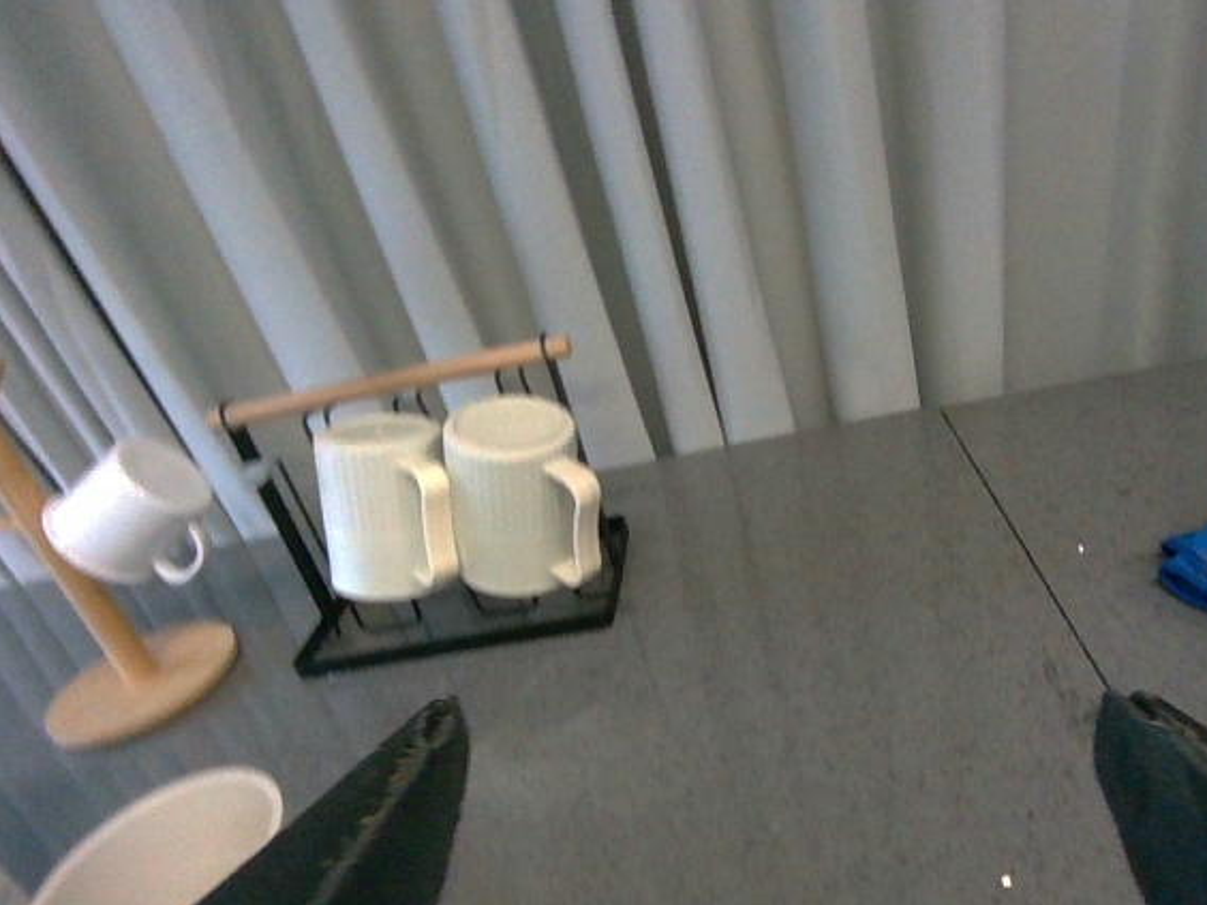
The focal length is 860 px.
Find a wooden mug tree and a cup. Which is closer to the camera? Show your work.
Wooden mug tree: at (148, 679), depth ≈ 59.1 cm
Cup: at (527, 503), depth ≈ 47.0 cm
Comparison: 47.0 < 59.1
Closer to the camera: cup
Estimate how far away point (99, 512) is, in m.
0.514
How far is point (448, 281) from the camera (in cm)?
67.6
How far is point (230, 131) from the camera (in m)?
0.603
